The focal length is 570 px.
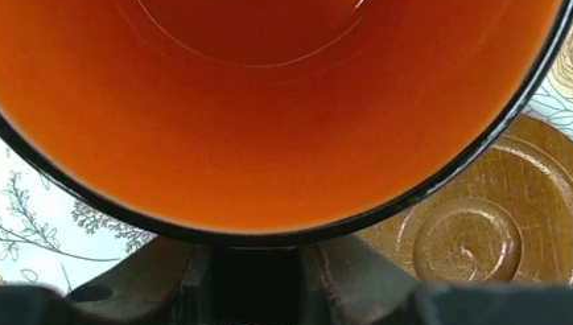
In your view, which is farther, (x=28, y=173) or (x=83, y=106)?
(x=28, y=173)

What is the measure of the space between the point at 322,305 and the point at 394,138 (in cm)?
3.1

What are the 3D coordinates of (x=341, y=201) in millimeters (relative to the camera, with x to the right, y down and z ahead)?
(8, 6, 90)

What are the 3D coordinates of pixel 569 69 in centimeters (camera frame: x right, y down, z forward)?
(10.5, -3.5, 21.4)

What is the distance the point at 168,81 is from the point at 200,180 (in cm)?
3.6

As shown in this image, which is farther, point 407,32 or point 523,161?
point 523,161

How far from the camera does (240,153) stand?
0.347ft

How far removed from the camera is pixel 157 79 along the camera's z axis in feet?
0.397

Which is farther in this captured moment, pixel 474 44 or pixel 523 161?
pixel 523 161

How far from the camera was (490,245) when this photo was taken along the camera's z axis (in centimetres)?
22.0

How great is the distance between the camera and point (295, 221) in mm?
89

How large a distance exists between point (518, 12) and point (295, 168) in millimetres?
44

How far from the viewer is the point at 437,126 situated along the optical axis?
9.0 centimetres

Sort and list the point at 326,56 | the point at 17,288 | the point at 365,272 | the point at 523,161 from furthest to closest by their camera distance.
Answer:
the point at 523,161
the point at 326,56
the point at 365,272
the point at 17,288

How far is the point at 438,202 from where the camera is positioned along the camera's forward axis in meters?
0.213

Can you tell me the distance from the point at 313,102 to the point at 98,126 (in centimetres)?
4.6

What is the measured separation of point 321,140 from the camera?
10.6 centimetres

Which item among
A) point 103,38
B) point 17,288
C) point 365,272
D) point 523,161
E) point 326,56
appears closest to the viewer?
point 17,288

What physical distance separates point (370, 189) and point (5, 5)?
0.211ft

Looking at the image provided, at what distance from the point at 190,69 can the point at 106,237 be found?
10.7 cm

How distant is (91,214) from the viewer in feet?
0.707

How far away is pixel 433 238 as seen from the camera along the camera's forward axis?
0.717 feet

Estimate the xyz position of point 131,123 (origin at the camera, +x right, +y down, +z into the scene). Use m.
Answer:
(-0.028, -0.007, 0.102)
